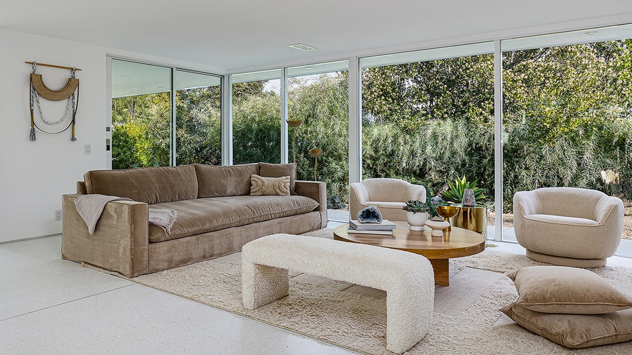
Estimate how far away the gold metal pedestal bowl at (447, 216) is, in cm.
365.4
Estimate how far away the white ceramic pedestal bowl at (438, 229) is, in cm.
331.8
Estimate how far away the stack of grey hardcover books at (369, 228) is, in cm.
347.1
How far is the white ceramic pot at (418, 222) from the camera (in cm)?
352.3
